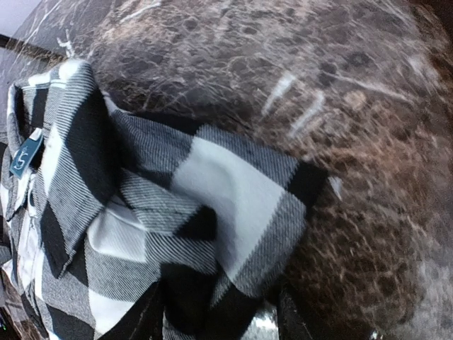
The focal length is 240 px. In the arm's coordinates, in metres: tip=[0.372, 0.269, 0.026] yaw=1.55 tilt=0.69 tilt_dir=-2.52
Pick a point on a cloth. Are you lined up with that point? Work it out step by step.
Cloth: pixel (131, 205)
Going straight down, the gripper lands at: (221, 293)
Gap right in the image ≈ -0.021 m
Gap up in the image ≈ 0.040 m
Image right, in the arm's axes = (cos(yaw), sin(yaw)) = (cos(1.55), sin(1.55)) = (0.021, 1.000)
Image up, in the arm's axes = (-sin(yaw), cos(yaw)) = (-1.000, 0.021)
Move = gap right * image right + gap up * image up = -0.021 * (0.021, 1.000) + 0.040 * (-1.000, 0.021) = (-0.040, -0.020) m
New position = tip + move = (0.372, 0.269) + (-0.040, -0.020) = (0.332, 0.249) m
Length of the move = sqrt((-0.040)^2 + (-0.020)^2) = 0.045 m
Lined up (within 0.02 m)? 0.045 >= 0.02, so no
